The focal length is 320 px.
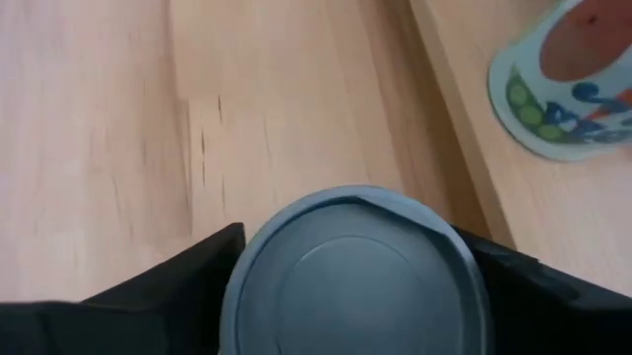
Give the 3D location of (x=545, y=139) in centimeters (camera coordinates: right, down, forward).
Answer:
(10.2, -1.7, 13.9)

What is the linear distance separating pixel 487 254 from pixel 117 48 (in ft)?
0.655

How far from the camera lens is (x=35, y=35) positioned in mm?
169

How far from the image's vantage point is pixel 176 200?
159mm

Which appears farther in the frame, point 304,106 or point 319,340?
point 304,106

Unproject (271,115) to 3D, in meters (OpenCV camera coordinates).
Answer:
(-0.023, -0.035, 0.177)

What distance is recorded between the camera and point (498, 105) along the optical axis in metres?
0.143

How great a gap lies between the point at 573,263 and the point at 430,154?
0.083 m

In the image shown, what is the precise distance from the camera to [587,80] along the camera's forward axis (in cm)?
11.3

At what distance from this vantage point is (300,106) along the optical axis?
0.593 feet

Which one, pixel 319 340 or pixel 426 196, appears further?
pixel 426 196

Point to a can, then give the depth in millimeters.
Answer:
(353, 271), 79 millimeters

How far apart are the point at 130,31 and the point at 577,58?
0.690ft

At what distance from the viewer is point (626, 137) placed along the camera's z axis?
124 mm

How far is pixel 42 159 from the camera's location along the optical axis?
6.07 inches

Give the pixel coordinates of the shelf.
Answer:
(474, 128)

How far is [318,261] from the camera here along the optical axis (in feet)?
0.259

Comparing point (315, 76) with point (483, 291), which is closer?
point (483, 291)

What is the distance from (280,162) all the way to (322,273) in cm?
10.0
